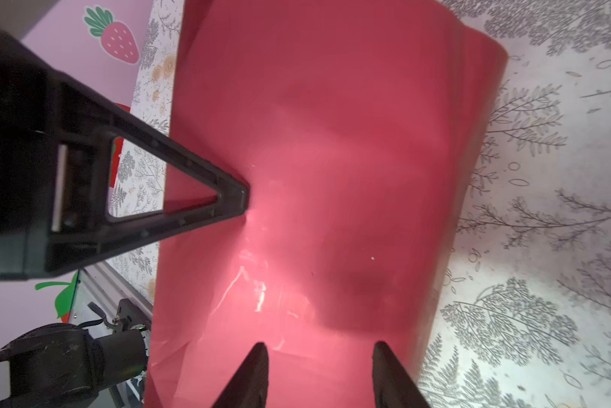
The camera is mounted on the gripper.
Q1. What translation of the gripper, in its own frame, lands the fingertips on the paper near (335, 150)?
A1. 0.9 cm right, 5.7 cm up, 6.3 cm forward

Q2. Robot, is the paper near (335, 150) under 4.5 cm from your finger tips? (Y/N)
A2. N

